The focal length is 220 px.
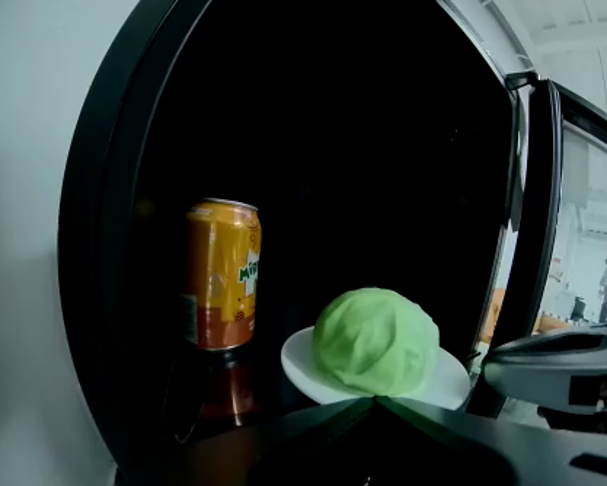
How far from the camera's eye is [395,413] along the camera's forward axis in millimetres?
66

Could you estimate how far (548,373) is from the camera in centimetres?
6.0

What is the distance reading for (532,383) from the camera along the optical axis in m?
0.07

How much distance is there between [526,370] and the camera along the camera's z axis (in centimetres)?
7.3

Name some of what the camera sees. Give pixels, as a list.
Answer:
- orange can (221,274)
- loose cabbage (376,341)
- plate (300,354)
- open fridge (336,128)

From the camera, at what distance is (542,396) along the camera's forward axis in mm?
59

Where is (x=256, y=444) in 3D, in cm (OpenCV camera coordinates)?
(-1.7, 5.6, 4.9)

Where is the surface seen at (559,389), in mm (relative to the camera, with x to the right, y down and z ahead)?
(142, 80, 51)

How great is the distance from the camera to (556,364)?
57 mm

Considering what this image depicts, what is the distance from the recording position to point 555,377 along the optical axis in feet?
0.18

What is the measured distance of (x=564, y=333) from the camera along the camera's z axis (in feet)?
0.26
